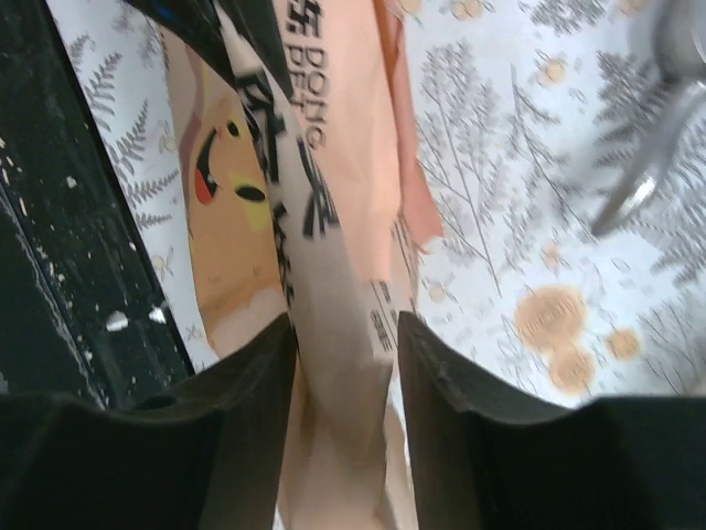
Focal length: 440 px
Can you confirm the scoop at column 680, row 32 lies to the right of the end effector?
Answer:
Yes.
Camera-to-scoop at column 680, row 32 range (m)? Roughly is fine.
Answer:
0.23
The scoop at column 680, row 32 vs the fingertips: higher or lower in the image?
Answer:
Higher.
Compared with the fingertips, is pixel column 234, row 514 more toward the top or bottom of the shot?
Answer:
Bottom.
